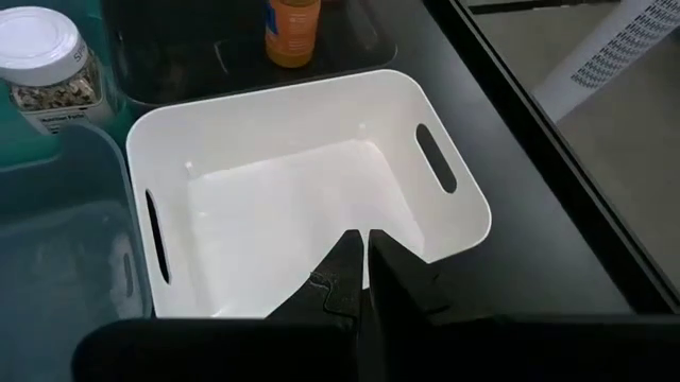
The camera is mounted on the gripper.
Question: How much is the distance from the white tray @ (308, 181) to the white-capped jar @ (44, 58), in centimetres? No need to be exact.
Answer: Approx. 18 centimetres.

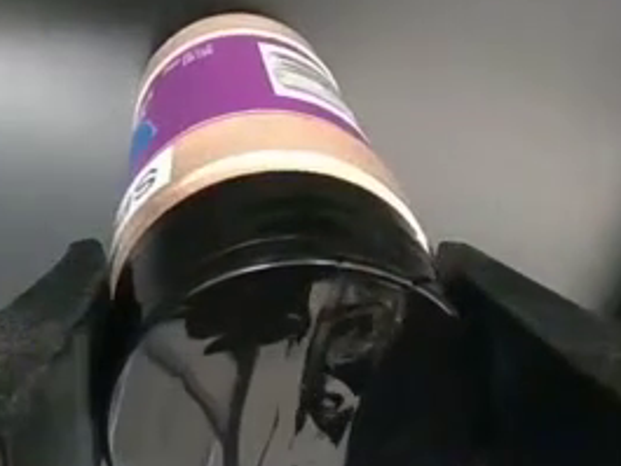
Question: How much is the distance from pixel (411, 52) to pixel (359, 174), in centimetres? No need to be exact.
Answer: Approx. 11 centimetres.

